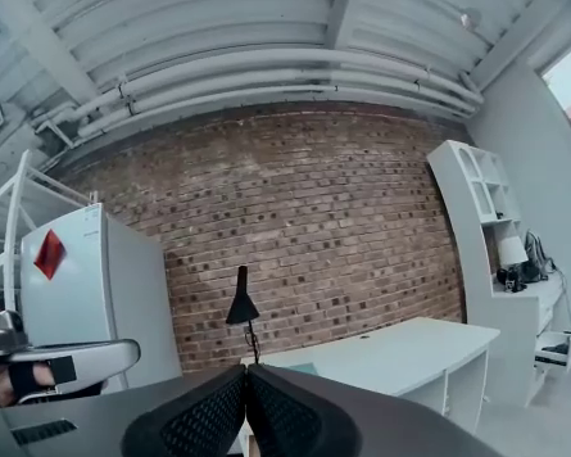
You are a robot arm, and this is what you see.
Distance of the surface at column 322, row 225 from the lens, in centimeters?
124 centimeters, roughly.
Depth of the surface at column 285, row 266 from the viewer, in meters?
Estimated at 1.12 meters.
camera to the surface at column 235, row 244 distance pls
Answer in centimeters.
Depth: 111 centimeters.
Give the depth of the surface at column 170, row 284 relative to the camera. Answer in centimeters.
It's about 98 centimeters away.
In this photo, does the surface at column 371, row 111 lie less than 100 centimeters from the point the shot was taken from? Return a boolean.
false
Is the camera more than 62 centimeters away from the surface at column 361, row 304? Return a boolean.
true
